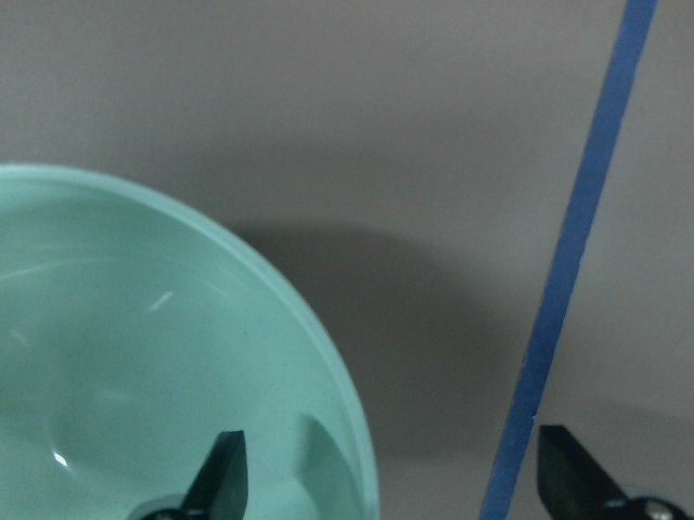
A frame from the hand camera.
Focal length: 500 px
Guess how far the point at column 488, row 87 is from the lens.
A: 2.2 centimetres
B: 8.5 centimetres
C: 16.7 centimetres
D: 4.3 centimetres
C: 16.7 centimetres

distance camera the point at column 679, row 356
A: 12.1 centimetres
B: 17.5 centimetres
B: 17.5 centimetres

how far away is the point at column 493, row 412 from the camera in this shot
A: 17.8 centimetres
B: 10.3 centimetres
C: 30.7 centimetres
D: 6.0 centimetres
A: 17.8 centimetres

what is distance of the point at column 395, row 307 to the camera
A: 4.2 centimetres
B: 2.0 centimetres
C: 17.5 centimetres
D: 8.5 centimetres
C: 17.5 centimetres

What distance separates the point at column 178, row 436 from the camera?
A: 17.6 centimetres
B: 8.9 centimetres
A: 17.6 centimetres

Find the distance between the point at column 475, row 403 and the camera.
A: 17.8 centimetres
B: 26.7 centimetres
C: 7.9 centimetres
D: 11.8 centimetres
A: 17.8 centimetres

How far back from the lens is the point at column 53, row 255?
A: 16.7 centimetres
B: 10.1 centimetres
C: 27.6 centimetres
A: 16.7 centimetres

